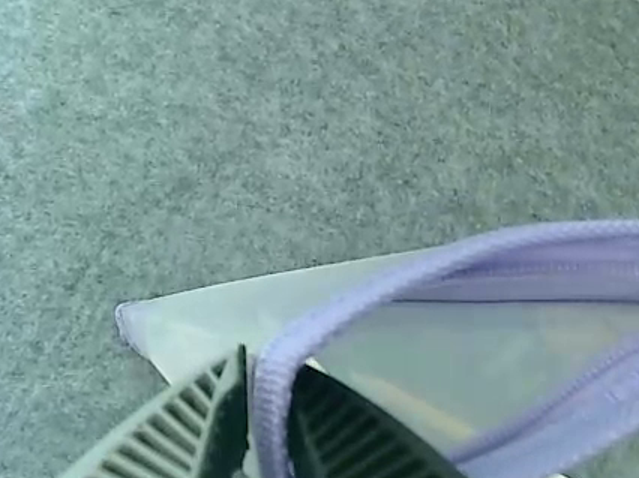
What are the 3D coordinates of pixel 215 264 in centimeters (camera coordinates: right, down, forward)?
(-4.9, 1.2, 31.9)

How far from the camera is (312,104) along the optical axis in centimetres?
36.3

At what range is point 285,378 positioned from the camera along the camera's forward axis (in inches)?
4.82

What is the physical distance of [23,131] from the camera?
1.010 ft

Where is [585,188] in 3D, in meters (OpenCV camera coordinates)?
(0.157, -0.030, 0.405)

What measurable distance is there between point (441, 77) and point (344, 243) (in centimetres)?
12.4

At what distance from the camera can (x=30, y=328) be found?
284 millimetres

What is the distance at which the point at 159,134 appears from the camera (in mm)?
329

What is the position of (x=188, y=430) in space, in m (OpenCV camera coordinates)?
(-0.021, 0.031, 0.107)

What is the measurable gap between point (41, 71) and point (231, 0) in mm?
107

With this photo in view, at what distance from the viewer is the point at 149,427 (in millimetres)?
108

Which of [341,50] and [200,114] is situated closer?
[200,114]

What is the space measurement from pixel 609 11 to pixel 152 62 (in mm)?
306

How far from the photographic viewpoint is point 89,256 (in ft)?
0.99

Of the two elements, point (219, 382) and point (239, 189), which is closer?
point (219, 382)

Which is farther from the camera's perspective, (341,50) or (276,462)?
(341,50)

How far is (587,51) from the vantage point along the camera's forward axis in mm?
440

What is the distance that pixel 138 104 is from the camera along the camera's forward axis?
330 millimetres

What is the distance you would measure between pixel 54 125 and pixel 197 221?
79 mm

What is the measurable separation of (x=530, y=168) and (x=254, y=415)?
0.31m

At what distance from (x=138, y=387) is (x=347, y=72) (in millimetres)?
201

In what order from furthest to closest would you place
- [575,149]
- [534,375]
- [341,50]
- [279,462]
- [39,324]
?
[575,149], [341,50], [534,375], [39,324], [279,462]

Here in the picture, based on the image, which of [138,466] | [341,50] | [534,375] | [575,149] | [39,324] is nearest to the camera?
[138,466]
